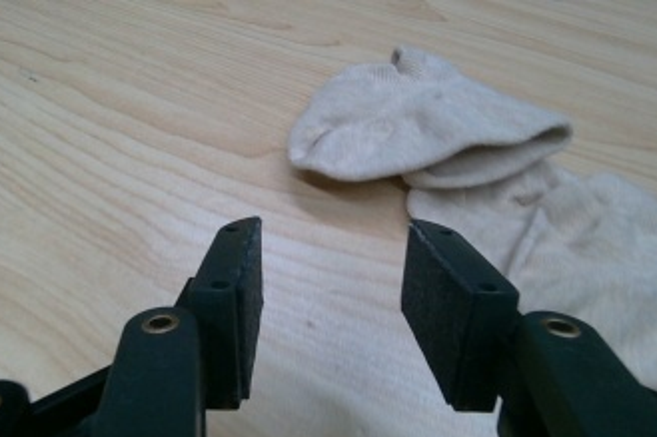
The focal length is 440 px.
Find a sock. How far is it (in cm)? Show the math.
Pixel: (400, 118)
Endpoints: (308, 108), (569, 130)
Size in the image = sqrt((569 - 308)^2 + (130 - 108)^2) = 262 px
Actual size ≈ 10.5 cm
Depth = focal length * actual size / size in the image = 440 * 10.5 / 262 = 17.6 cm
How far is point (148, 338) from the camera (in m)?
0.066
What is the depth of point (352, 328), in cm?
15.0
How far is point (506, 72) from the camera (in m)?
0.245
